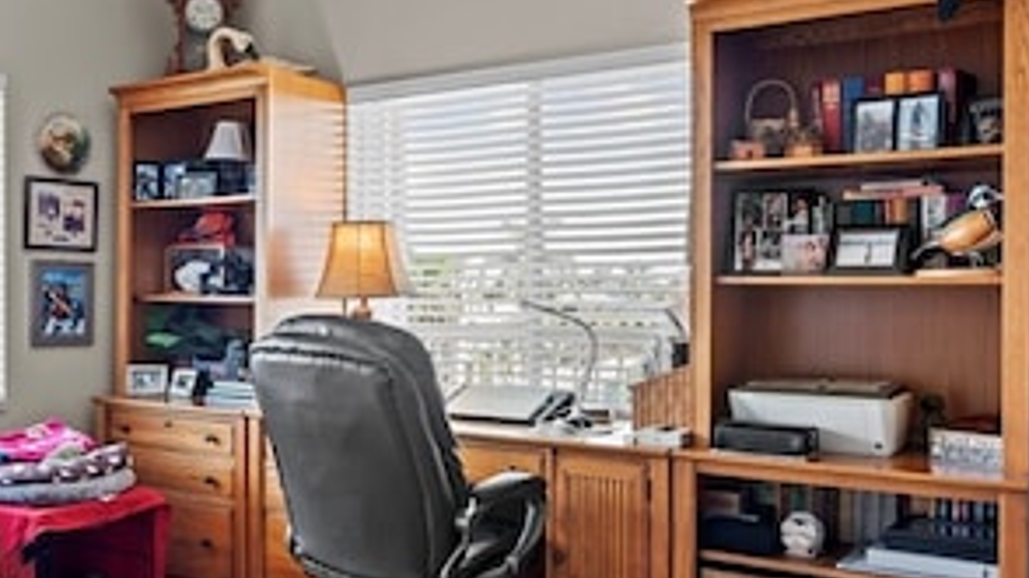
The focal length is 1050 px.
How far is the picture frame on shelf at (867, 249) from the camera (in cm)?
281.6
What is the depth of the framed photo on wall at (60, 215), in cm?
410.5
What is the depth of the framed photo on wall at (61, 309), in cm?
411.7
